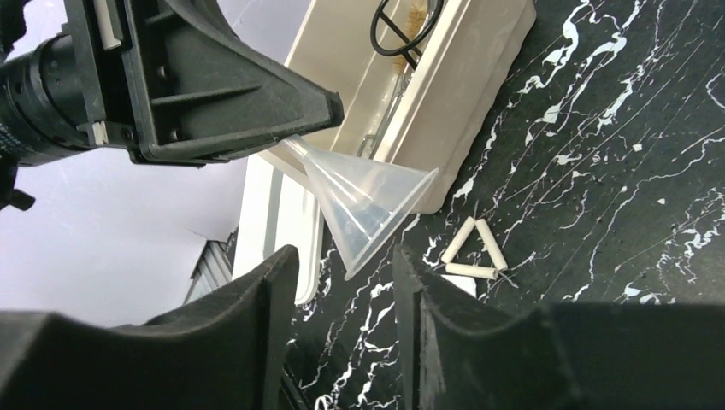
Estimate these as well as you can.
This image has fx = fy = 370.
Less than 30 centimeters between the lens and pixel (x=212, y=288)?
(a) Yes
(b) No
b
Depth of pixel (x=325, y=342) minus depth of pixel (x=602, y=17)?
(a) 14.9 centimeters
(b) 24.8 centimeters
a
I want to know how far pixel (x=443, y=315) is from the camera.
(a) 7.5 centimeters
(b) 3.6 centimeters
(c) 5.2 centimeters
a
